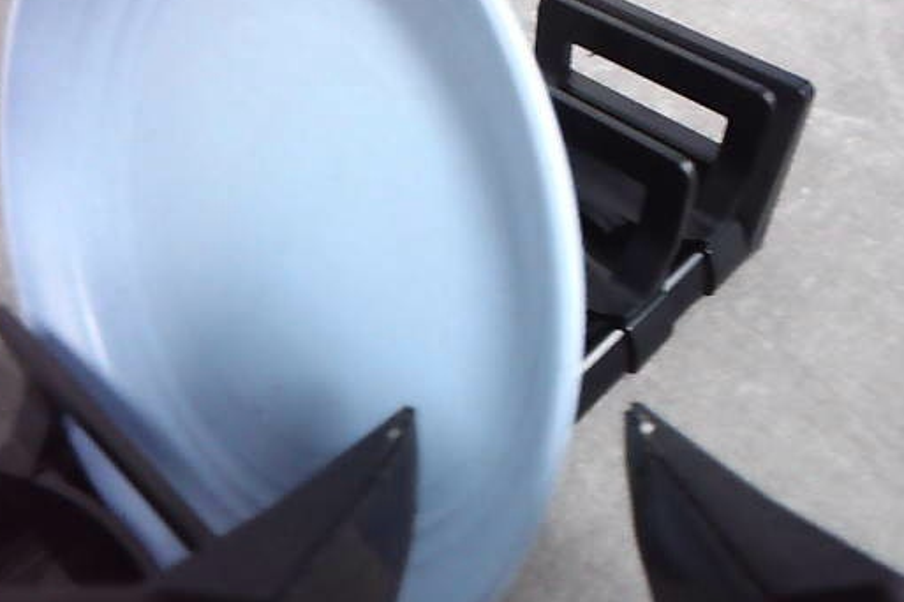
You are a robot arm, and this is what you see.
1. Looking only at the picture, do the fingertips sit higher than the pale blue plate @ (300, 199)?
No.
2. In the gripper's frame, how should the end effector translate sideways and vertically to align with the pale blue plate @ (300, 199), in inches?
You'd move 2.0 inches left and 0.9 inches up.
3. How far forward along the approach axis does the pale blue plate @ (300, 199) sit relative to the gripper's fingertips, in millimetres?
About 63 millimetres.
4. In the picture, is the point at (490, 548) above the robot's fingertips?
No.
